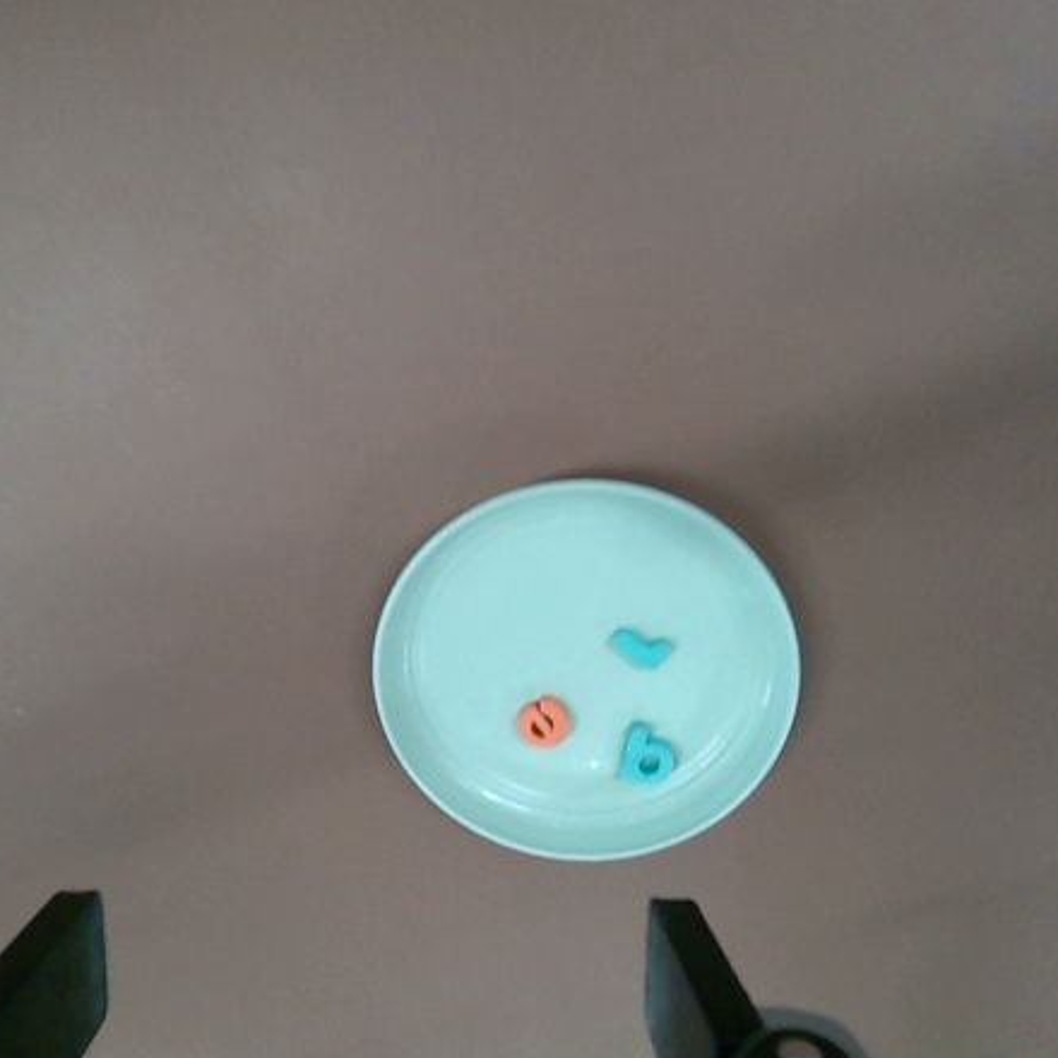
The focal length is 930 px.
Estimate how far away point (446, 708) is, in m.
0.474
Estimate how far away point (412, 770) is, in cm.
46.9
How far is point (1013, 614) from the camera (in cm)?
42.4
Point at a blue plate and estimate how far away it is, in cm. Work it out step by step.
Pixel: (501, 619)
Edges: (373, 670), (799, 670)
Size in the image = 799 - 373 = 426 px
Real size ≈ 19.8 cm
Distance from the camera = focal length × real size / size in the image = 930 × 19.8 / 426 = 43.2 cm
